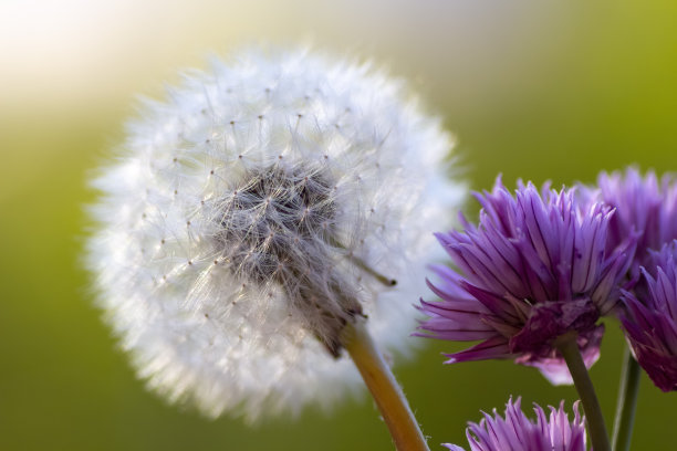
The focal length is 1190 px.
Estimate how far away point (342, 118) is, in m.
0.16
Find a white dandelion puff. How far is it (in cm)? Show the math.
Pixel: (267, 230)
Endpoints: (144, 376), (389, 81)
Apparent size = sqrt((389 - 144)^2 + (376 - 81)^2) = 383 px
Real size: about 5.2 cm
Depth = focal length * real size / apparent size = 1190 * 5.2 / 383 = 16.2 cm
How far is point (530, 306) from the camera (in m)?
0.13
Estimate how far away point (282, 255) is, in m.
0.15
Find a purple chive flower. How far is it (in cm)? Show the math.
Pixel: (527, 280)
Endpoints: (420, 335), (611, 216)
Apparent size = sqrt((611 - 420)^2 + (335 - 216)^2) = 225 px
Real size: about 2.5 cm
Depth = focal length * real size / apparent size = 1190 * 2.5 / 225 = 13.2 cm
